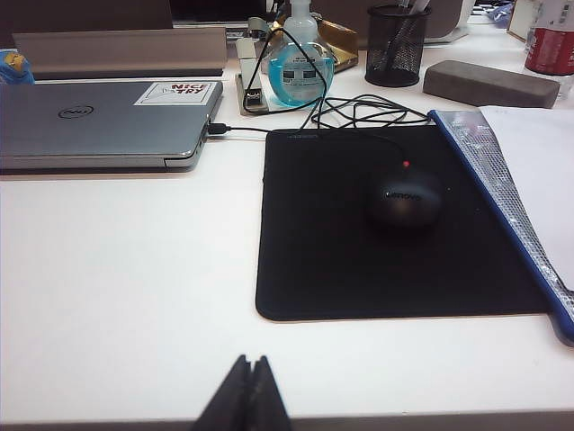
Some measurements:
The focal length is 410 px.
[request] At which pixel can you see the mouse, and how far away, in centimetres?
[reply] (x=401, y=198), 32 cm
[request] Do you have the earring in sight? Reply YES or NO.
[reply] NO
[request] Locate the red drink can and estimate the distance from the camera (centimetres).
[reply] (x=551, y=40), 51 cm
